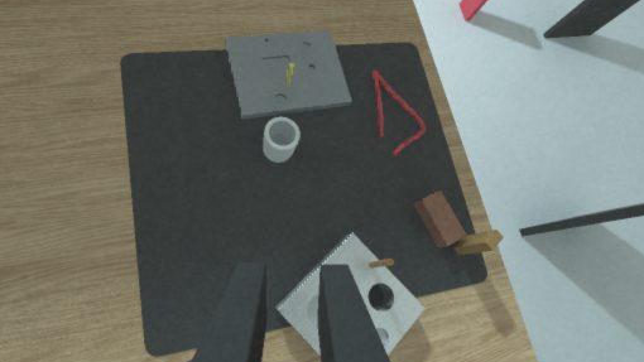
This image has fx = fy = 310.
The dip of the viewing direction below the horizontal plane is 66°.
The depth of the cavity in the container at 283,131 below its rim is 1.2 in.
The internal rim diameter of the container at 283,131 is 1.2 in.
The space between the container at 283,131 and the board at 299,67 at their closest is 1.0 in.
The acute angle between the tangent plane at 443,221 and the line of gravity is 89°.
